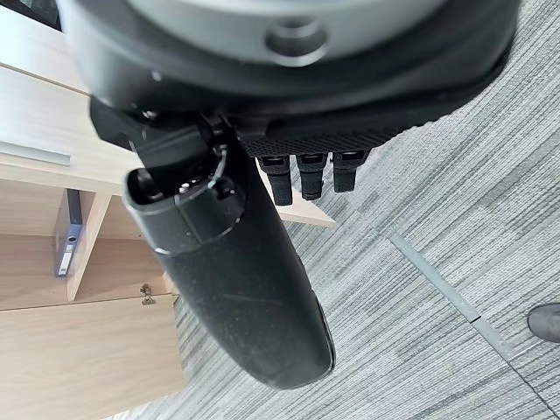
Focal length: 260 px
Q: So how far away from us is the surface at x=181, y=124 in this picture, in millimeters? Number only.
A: 66
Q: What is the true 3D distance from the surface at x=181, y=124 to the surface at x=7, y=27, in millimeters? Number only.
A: 939
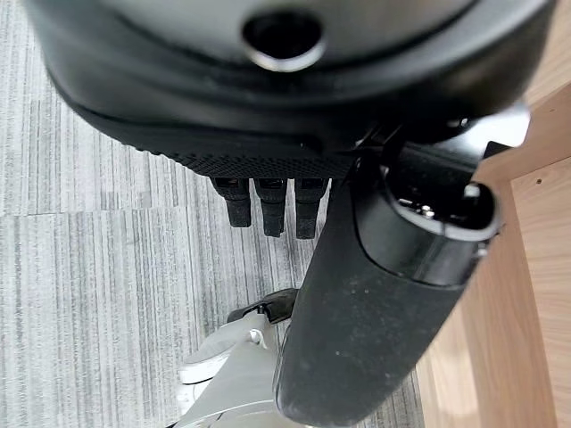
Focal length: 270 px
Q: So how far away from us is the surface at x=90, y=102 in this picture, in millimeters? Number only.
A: 55
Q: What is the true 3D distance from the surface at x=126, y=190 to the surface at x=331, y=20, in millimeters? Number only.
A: 696
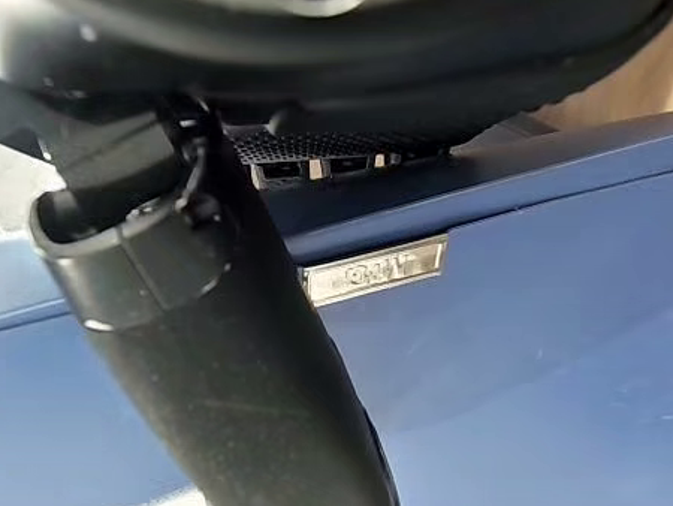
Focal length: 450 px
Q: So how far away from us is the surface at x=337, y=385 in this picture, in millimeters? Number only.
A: 80
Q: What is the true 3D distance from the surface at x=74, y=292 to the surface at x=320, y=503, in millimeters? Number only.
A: 57
